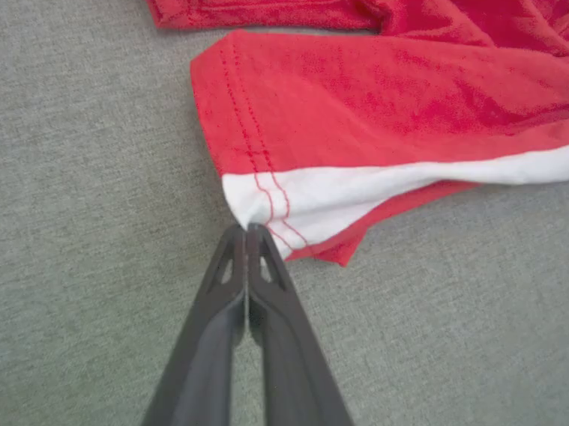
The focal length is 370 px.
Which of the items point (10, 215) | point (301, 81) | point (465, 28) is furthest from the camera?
point (465, 28)

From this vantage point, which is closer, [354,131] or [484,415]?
[354,131]

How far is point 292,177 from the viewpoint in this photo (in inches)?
4.83

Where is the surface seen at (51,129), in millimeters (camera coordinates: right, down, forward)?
(-87, -32, 125)

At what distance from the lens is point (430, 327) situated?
16.5cm

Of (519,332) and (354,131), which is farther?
(519,332)

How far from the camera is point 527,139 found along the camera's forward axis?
0.17 meters

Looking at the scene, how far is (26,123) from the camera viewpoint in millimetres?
123

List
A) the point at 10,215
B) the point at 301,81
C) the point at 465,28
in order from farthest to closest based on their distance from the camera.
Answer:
the point at 465,28 → the point at 301,81 → the point at 10,215

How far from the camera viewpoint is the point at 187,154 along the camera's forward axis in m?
0.14

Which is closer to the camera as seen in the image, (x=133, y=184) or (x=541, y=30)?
(x=133, y=184)

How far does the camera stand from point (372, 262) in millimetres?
159

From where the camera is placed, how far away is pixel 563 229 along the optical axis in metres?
0.20

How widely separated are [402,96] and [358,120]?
0.02 m

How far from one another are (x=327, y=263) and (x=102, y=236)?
0.289ft

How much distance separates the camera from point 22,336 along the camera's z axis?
0.370 ft

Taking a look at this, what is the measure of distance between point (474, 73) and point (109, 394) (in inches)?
7.51

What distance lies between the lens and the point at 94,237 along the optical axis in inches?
4.89

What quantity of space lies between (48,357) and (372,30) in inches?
7.35

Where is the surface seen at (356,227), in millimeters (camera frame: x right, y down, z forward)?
(26, 5, 142)

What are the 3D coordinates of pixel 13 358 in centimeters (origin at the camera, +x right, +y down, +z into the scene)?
(-9.1, 4.9, 11.1)

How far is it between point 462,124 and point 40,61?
6.95 inches

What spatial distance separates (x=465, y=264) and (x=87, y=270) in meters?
0.16
